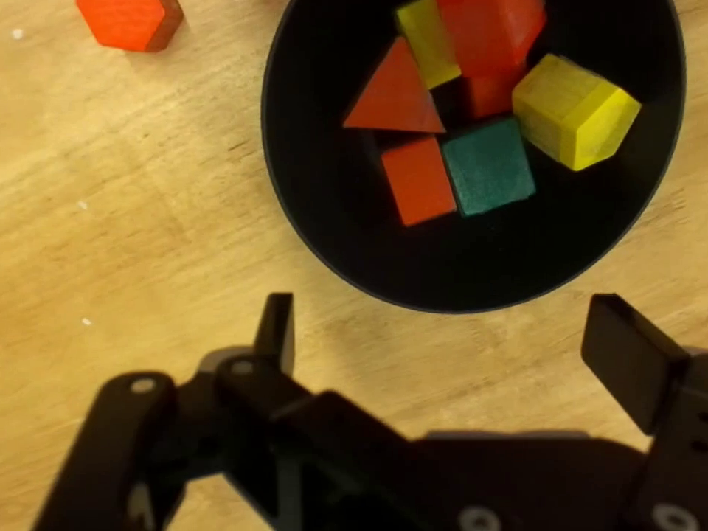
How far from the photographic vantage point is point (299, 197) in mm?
242

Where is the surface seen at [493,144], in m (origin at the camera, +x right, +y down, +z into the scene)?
(0.067, -0.058, 0.261)

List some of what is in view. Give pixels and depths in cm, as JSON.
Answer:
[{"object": "blocks", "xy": [495, 88], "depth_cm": 26.1}, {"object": "red square", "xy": [418, 181], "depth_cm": 25.6}, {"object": "black bowl", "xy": [464, 259], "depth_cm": 28.2}, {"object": "red triangle", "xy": [393, 99], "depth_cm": 23.8}, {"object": "green block", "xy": [489, 168], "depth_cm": 26.5}]

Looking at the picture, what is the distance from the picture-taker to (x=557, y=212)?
272 millimetres

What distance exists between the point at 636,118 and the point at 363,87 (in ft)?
0.400

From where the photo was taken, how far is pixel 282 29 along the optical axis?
20.7 cm

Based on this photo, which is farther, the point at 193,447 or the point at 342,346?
the point at 342,346

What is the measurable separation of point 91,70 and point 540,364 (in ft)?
1.002

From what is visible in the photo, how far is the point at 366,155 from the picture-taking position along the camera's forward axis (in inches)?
11.34

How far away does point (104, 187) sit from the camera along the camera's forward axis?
0.295 m

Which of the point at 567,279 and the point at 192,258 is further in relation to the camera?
the point at 192,258

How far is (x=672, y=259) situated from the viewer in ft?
1.041

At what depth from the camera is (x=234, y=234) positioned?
30.7cm

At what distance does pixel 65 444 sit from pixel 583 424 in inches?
13.61

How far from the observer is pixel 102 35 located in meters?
0.241

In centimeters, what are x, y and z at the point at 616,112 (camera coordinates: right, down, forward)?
(11.1, -6.5, 23.1)

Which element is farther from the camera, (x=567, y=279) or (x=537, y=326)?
(x=537, y=326)

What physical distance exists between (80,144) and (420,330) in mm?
218
